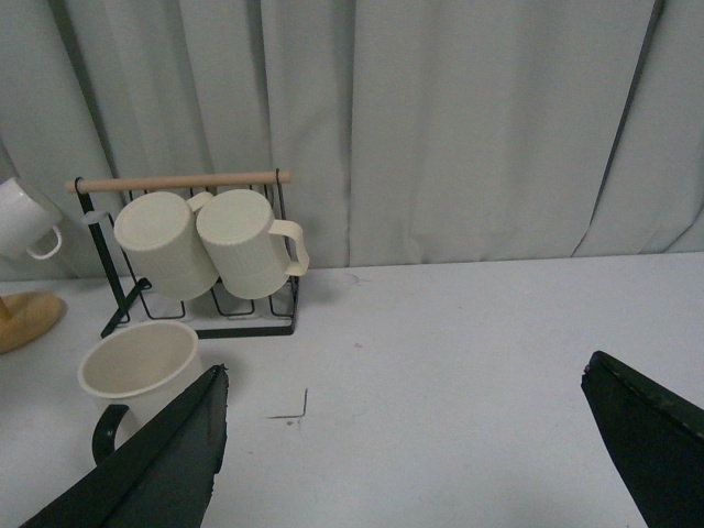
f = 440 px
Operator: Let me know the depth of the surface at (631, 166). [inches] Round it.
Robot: approximately 21 in
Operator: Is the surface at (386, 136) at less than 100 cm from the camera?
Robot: yes
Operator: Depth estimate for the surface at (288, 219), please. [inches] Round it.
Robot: approximately 23 in
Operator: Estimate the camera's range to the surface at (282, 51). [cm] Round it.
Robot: approximately 45 cm
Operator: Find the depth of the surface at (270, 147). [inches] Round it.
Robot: approximately 20 in
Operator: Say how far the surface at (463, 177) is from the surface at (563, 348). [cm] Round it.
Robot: approximately 24 cm
